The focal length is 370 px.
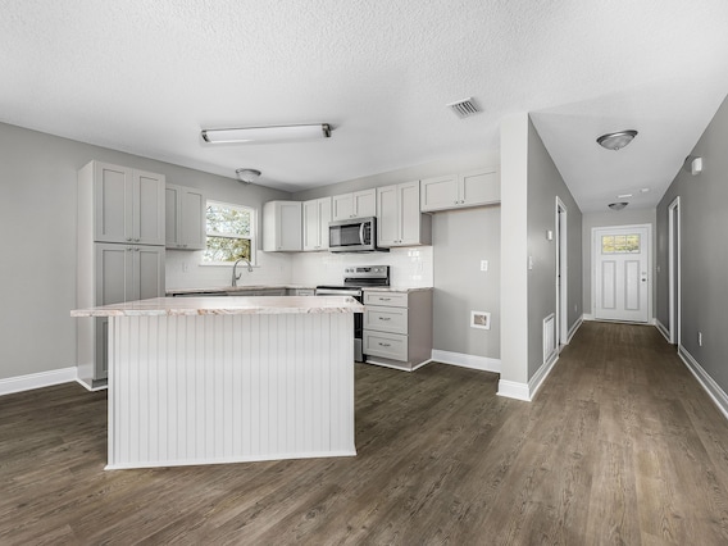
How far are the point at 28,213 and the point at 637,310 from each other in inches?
392

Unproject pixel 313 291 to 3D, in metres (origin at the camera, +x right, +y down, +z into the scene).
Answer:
(-0.71, 0.26, 5.13)

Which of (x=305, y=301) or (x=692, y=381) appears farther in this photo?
(x=692, y=381)

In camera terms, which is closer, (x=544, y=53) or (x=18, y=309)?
(x=544, y=53)

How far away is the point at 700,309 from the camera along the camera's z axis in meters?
3.69

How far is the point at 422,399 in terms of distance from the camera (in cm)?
322

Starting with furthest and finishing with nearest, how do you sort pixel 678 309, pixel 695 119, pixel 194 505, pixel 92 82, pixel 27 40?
pixel 678 309
pixel 695 119
pixel 92 82
pixel 27 40
pixel 194 505

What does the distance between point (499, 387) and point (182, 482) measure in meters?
2.58

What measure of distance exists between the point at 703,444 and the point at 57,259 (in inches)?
214

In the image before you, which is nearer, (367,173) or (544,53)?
(544,53)

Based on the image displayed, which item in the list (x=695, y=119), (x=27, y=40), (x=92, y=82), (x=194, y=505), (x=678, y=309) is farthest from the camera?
(x=678, y=309)

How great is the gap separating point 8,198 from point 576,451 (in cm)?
498

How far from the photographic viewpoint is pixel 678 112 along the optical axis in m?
3.10

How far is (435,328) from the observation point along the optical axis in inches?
180

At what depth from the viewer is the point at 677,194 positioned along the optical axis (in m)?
5.08

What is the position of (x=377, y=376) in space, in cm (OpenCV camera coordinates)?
(14, 110, 393)

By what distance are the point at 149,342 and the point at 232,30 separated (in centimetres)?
183

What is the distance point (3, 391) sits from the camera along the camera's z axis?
3252 mm

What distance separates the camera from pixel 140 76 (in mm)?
2511

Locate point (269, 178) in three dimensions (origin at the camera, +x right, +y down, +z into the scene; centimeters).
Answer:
(-135, -135, 525)

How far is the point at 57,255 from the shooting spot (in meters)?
3.56

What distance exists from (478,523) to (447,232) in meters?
3.26

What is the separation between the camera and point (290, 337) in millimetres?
2203
